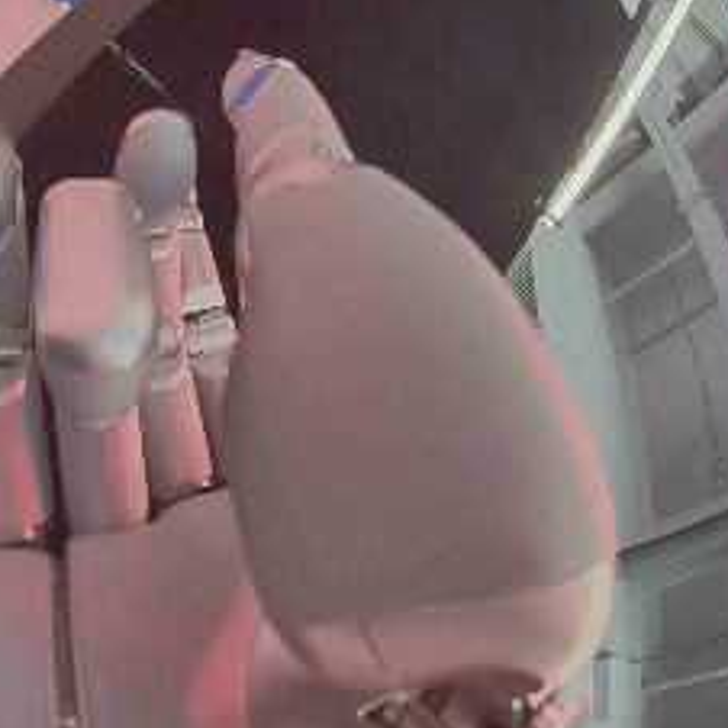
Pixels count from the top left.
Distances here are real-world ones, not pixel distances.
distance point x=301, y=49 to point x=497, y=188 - 62.0 cm
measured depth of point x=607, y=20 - 94.8 cm
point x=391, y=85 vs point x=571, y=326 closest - point x=391, y=85
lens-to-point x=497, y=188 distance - 115.6 cm
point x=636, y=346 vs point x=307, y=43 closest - point x=307, y=43
